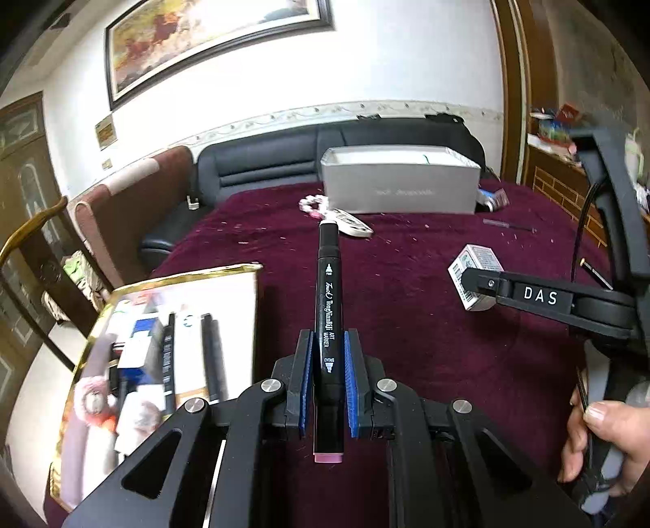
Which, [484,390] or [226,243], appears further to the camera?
[226,243]

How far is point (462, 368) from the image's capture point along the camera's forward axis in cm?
19.4

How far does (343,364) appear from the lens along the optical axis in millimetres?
105

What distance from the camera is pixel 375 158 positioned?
0.531 metres

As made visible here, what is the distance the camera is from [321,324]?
4.58 inches

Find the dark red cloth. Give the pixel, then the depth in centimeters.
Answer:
(406, 325), 24.4 centimeters

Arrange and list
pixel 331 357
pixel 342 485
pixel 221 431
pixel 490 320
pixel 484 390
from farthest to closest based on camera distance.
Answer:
pixel 490 320 > pixel 484 390 > pixel 342 485 > pixel 331 357 > pixel 221 431

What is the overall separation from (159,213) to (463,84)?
215.3cm

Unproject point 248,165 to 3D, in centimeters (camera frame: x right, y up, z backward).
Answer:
(-46.8, 65.8, -134.6)

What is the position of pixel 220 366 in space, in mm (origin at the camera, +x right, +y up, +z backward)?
(-105, -92, -221)

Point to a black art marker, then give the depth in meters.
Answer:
(328, 309), 0.121 meters

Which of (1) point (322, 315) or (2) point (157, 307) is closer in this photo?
(1) point (322, 315)

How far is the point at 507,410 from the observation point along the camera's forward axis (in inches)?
5.85

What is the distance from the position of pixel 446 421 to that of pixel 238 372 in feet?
0.664

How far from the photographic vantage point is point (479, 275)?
15.8 cm

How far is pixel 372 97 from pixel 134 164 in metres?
1.519

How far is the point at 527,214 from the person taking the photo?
40.3 cm

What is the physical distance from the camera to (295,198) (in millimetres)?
552

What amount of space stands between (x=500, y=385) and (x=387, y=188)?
1.146ft
